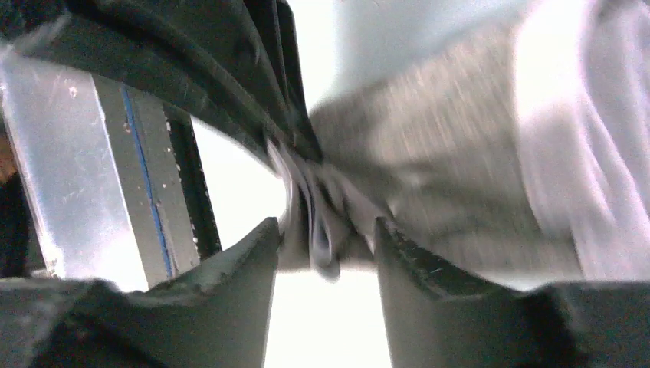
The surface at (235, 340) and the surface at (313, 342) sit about 0.17 m from each other.
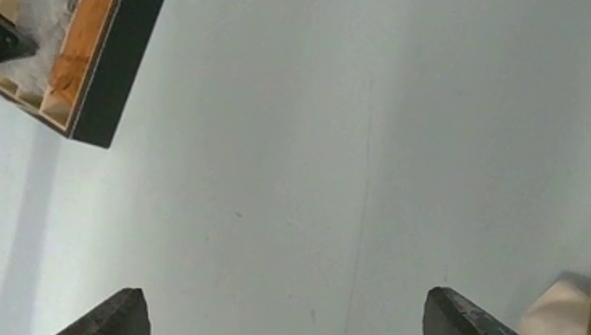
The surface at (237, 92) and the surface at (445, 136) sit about 0.20 m from each other.
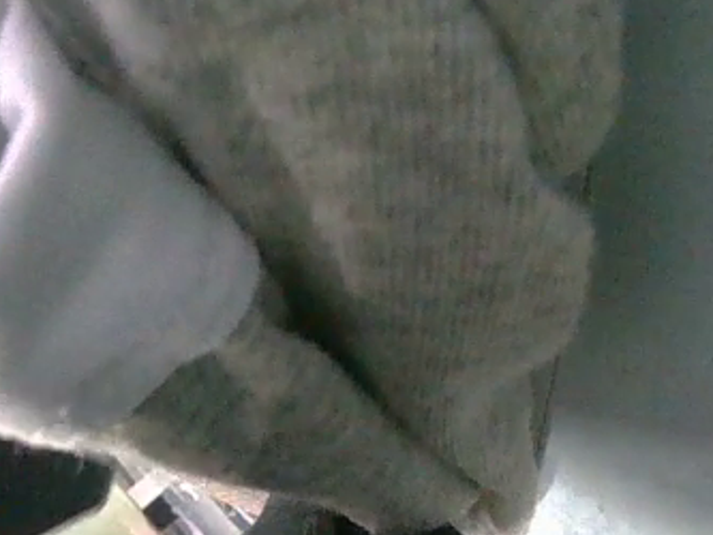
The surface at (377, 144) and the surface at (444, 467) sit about 0.04 m from each other.
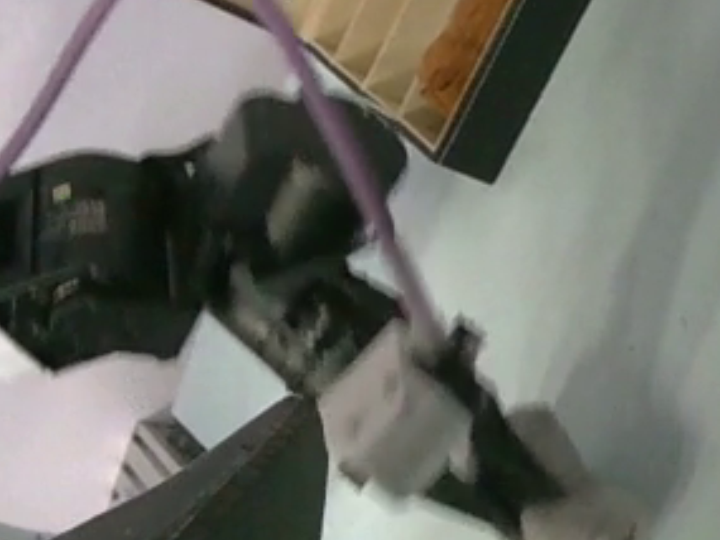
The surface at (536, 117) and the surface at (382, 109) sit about 0.12 m from each other.
